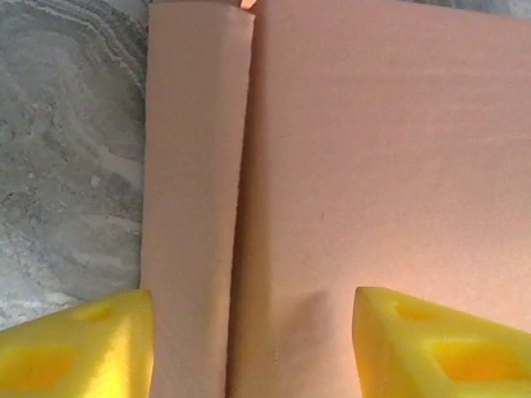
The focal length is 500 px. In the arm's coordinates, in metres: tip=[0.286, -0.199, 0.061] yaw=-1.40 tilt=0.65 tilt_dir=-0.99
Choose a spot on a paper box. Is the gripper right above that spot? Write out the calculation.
Paper box: pixel (344, 142)
Going straight down, the gripper lands at: (245, 311)
Gap right in the image ≈ 0.024 m
Gap up in the image ≈ 0.030 m
Image right, in the arm's axes = (cos(yaw), sin(yaw)) = (cos(-1.40), sin(-1.40)) = (0.170, -0.985)
Image up, in the arm's axes = (-sin(yaw), cos(yaw)) = (0.985, 0.170)
Move = gap right × image right + gap up × image up = 0.024 × (0.170, -0.985) + 0.030 × (0.985, 0.170) = (0.034, -0.019) m
Goal = tip + move = (0.286, -0.199) + (0.034, -0.019) = (0.320, -0.218) m
Length of the move = √(0.034² + (-0.019)²) = 0.039 m
Lined up (within 0.02 m)? 0.039 ≥ 0.02, so no
